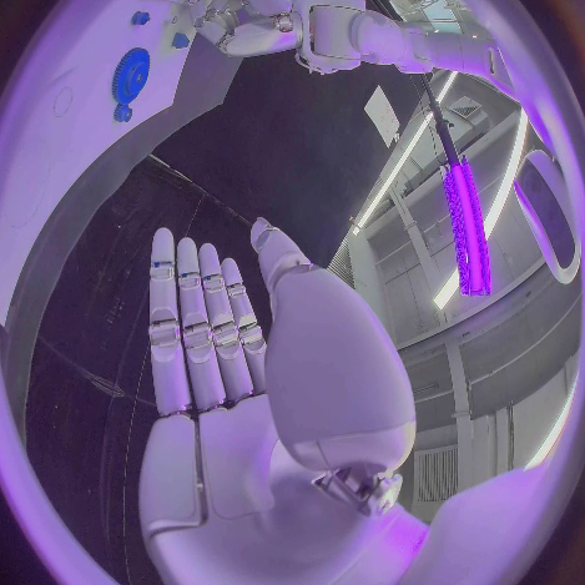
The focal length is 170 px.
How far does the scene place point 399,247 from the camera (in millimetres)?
2532

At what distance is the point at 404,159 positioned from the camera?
1.719m

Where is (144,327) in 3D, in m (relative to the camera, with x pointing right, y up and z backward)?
(-0.625, -0.119, -0.538)

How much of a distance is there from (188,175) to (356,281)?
197.2 centimetres

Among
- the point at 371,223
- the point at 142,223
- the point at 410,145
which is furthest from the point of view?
the point at 371,223

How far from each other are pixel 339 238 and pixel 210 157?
982 mm

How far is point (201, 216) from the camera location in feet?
2.601

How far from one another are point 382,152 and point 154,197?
4.735 ft

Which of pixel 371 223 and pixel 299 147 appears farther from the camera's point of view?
pixel 371 223

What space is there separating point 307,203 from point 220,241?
0.576 meters

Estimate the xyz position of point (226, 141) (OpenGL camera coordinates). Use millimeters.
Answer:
(-350, 653, -726)

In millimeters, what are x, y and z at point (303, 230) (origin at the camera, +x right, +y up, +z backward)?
(78, 341, -1120)

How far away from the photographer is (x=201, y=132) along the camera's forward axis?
0.660 metres

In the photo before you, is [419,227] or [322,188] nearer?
[322,188]

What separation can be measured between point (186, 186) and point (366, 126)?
3.754 feet

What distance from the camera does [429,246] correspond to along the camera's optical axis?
7.124 ft

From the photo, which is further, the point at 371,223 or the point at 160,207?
the point at 371,223

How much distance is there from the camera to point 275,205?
3.220 ft

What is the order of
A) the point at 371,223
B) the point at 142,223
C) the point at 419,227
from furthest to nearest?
the point at 371,223
the point at 419,227
the point at 142,223

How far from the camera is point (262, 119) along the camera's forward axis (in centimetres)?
71.3

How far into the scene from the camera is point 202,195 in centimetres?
82.4

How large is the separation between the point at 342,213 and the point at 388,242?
7.123ft

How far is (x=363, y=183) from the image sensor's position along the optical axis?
1.051 meters
